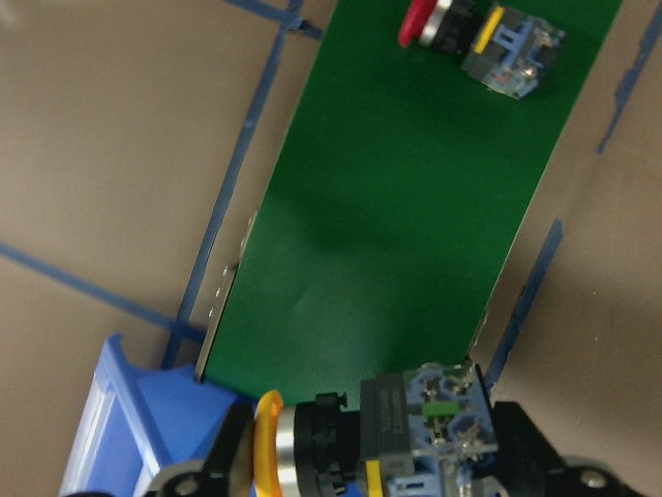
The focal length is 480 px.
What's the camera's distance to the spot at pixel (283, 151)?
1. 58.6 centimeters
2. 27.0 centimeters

2

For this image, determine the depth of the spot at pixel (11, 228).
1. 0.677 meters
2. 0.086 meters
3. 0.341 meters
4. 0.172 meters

3

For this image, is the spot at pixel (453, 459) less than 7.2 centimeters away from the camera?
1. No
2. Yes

1

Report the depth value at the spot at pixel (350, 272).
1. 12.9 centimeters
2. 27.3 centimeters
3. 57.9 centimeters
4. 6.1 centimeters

2

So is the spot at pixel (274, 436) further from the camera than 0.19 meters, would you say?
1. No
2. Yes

1

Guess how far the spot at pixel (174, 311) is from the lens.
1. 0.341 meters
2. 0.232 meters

1

